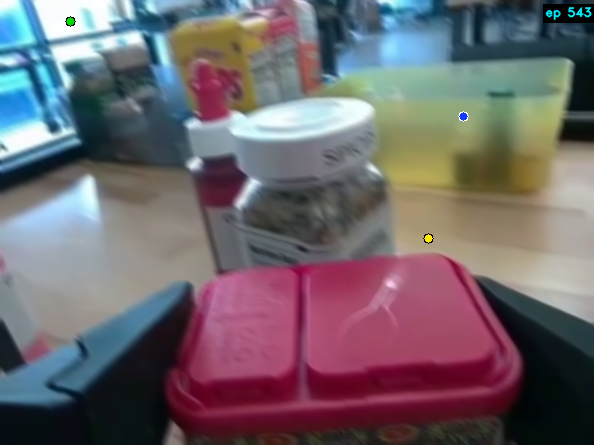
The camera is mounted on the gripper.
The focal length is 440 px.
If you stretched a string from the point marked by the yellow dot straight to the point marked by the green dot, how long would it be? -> 3230 millimetres
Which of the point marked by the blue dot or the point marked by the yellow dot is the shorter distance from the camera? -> The point marked by the yellow dot
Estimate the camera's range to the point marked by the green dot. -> 2807 millimetres
